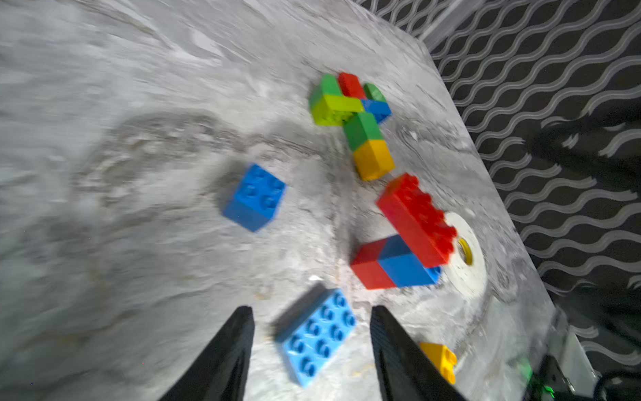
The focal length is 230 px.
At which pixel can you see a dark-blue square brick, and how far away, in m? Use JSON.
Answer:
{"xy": [254, 197], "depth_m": 0.161}

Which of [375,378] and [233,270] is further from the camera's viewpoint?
[375,378]

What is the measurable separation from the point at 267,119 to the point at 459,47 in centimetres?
70.2

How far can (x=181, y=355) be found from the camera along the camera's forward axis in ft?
0.47

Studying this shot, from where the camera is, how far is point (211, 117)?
0.669 feet

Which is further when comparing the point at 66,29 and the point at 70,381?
the point at 66,29

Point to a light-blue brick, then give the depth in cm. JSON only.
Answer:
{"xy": [318, 334], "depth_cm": 17.4}

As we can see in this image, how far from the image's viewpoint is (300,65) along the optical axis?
303 millimetres

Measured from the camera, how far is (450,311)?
315 mm

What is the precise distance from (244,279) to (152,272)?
6.0 centimetres

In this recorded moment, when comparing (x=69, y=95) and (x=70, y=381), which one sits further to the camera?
(x=69, y=95)

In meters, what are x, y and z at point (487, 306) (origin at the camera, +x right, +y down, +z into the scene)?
(0.260, 0.154, 0.373)

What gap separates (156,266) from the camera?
148mm

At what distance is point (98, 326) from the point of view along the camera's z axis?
125 millimetres

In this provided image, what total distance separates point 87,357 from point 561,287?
823mm

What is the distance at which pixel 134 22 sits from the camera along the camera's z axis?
18.9cm

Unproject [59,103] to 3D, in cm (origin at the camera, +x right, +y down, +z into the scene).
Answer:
(-17.3, -6.0, 14.3)

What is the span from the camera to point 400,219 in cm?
17.4

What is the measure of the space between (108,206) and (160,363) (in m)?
0.10
